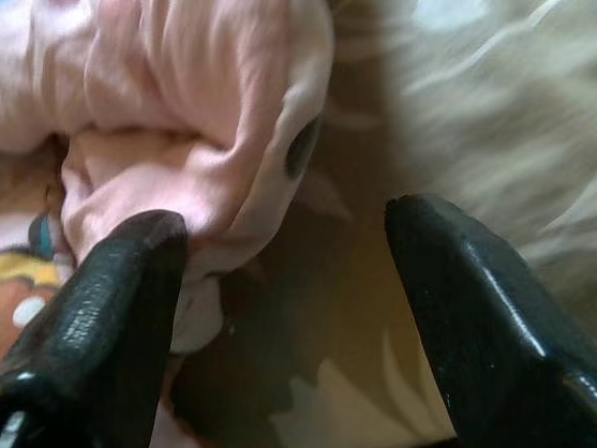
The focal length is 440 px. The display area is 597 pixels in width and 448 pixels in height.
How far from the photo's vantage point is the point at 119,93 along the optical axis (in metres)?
0.116

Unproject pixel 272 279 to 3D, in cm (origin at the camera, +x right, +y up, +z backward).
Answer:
(-0.9, -1.9, -15.0)

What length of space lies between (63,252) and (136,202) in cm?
5.4

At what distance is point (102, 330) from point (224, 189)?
0.153ft

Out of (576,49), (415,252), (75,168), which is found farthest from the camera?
(75,168)

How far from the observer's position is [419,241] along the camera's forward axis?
90 mm

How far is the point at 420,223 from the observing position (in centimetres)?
9.1

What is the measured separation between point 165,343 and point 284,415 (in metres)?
0.095

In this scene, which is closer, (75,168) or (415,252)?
(415,252)

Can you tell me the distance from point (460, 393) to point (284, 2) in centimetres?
7.7

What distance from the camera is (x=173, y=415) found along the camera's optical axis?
0.433 ft

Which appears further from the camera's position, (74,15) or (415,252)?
(74,15)

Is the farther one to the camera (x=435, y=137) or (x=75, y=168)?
(x=75, y=168)

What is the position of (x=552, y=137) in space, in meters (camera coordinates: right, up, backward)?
(0.067, 0.023, -0.113)

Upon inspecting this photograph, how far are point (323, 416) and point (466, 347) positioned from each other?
0.326 feet

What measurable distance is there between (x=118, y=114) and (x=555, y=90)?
12.2cm

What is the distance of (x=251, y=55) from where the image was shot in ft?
0.271

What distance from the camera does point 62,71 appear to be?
12.4cm

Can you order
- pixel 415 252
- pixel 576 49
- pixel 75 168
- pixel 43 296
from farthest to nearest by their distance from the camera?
pixel 75 168 → pixel 43 296 → pixel 576 49 → pixel 415 252

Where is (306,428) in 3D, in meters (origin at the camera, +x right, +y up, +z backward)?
(0.002, -0.074, -0.157)

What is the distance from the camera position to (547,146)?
0.113 metres

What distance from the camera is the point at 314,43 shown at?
85 mm

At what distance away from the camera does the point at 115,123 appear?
12.9 cm
